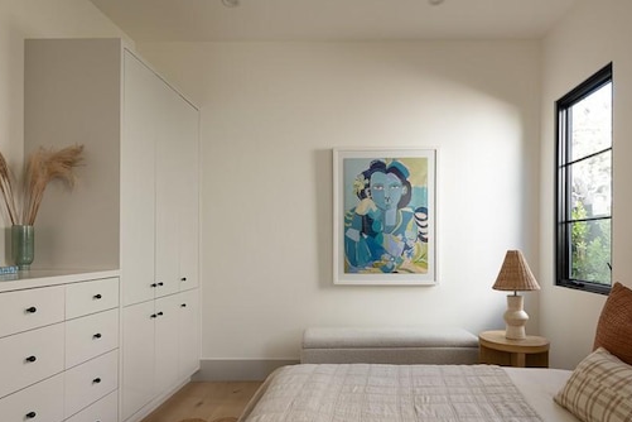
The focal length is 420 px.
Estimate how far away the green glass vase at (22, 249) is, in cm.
223.0
